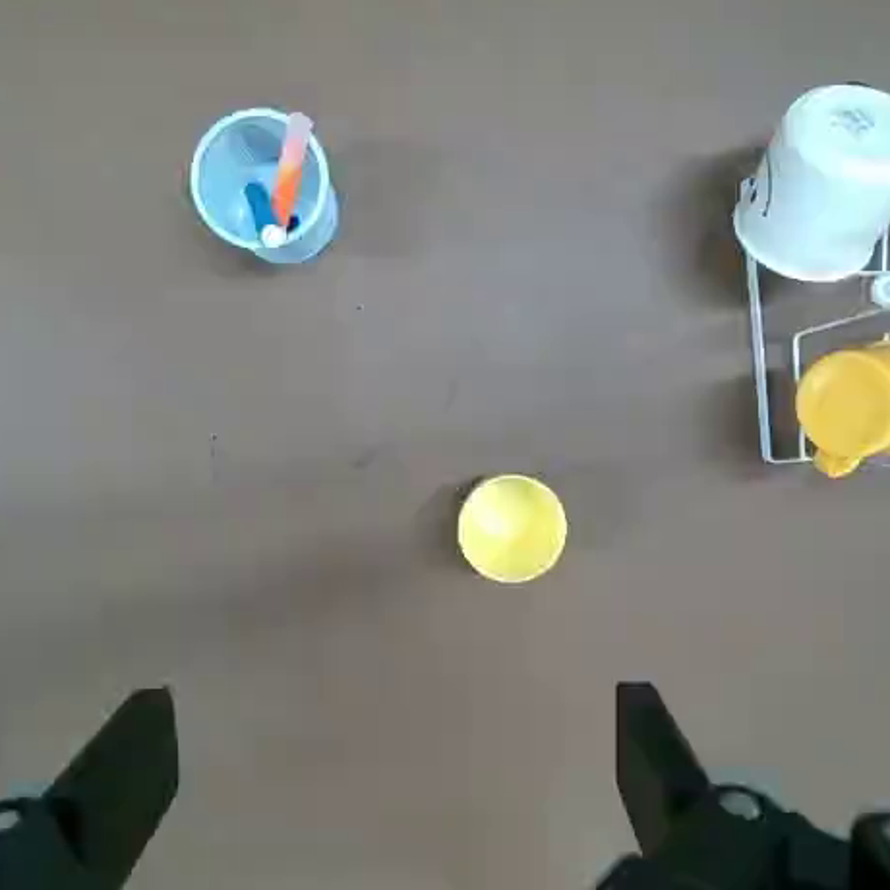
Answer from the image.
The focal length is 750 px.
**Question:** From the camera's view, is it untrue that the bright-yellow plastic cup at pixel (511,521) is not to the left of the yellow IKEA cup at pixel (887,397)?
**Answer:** Yes.

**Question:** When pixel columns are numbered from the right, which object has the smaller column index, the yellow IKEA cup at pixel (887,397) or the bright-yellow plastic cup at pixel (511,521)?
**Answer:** The yellow IKEA cup.

